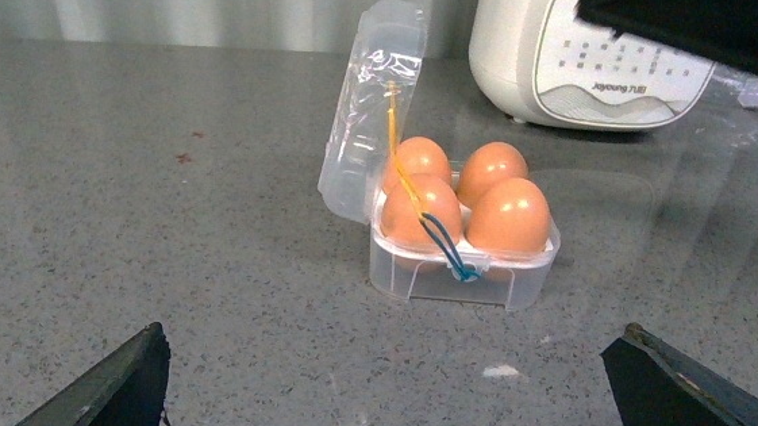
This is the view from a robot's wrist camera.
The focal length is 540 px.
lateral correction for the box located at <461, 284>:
Right.
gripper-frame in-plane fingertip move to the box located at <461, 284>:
Right 2 in / down 4 in.
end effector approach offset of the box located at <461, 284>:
6 in.
